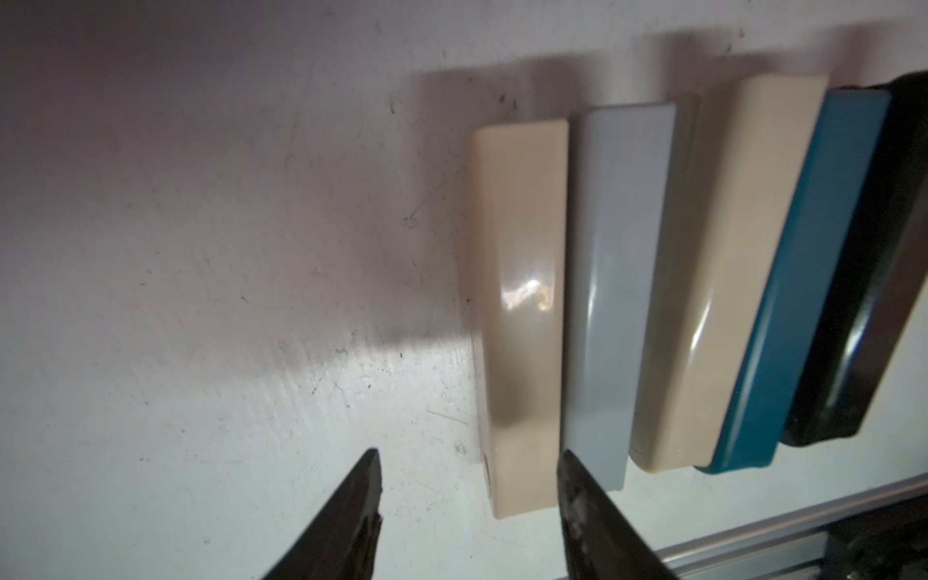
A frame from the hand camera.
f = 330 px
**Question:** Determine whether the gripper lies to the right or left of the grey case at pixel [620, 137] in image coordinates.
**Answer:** Left.

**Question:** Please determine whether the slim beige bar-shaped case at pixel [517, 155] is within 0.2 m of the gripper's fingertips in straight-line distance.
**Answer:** Yes.

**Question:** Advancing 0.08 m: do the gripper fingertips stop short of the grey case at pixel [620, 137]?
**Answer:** No.

